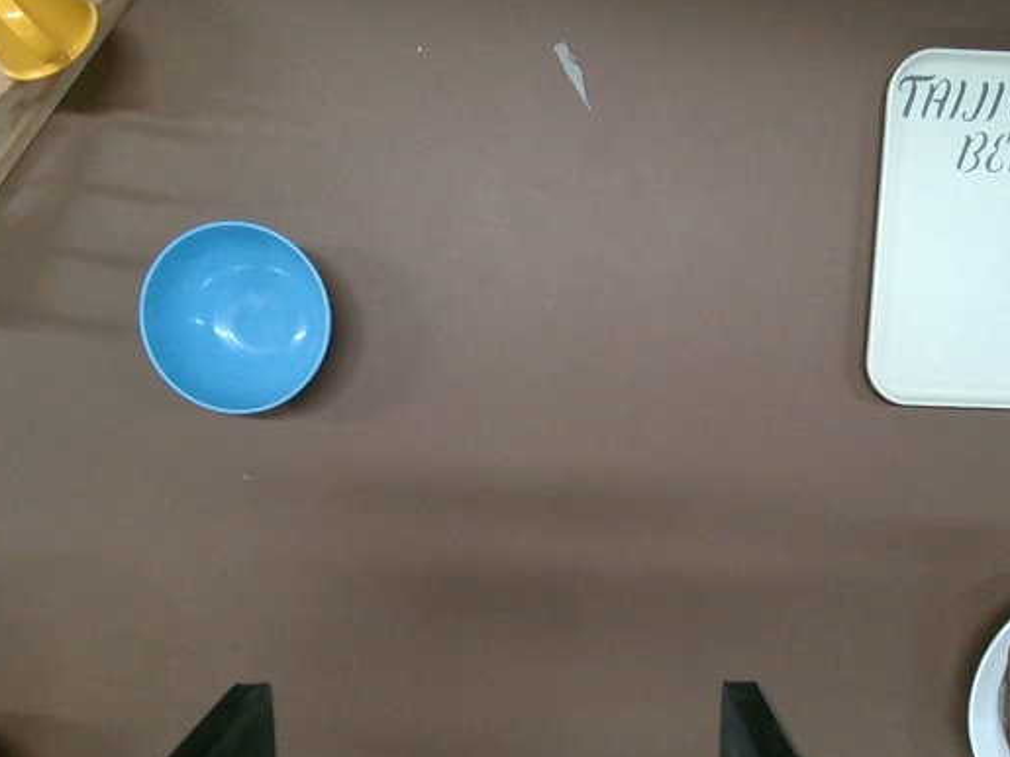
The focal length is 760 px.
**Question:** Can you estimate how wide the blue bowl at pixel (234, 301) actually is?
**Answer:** Close to 5.2 inches.

